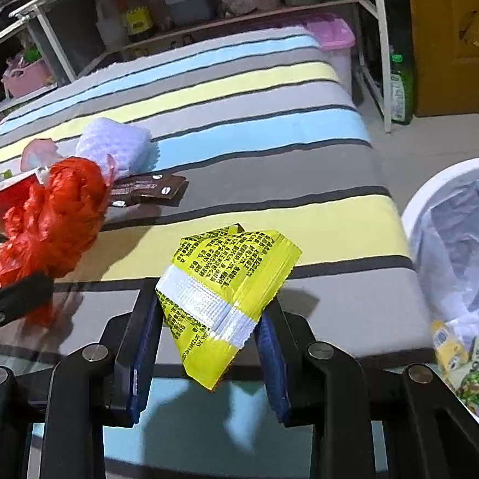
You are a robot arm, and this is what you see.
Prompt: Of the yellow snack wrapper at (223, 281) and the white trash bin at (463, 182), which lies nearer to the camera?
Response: the yellow snack wrapper

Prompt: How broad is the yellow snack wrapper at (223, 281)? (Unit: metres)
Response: 0.033 metres

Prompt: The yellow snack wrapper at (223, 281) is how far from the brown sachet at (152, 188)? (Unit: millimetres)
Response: 145 millimetres

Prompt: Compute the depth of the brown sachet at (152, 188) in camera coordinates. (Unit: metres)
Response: 0.233 metres

